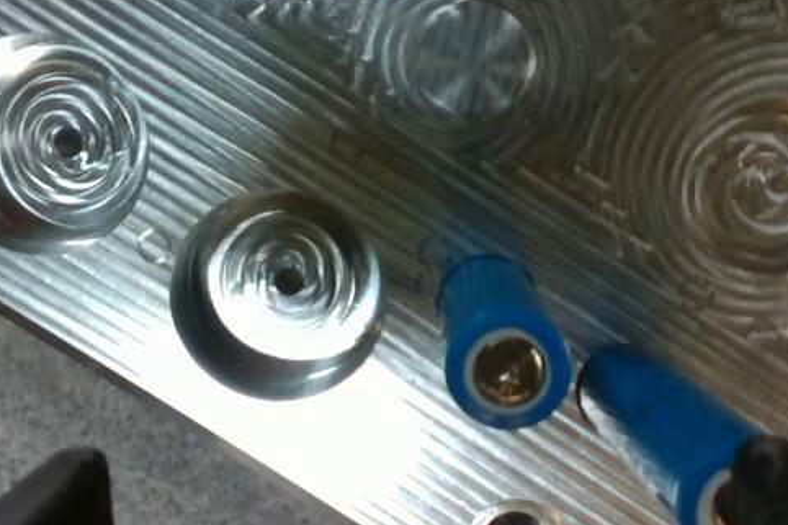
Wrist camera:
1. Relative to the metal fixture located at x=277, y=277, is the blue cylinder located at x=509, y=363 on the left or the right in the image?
right
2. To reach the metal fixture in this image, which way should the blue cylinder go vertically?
up
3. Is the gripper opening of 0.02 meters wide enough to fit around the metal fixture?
no
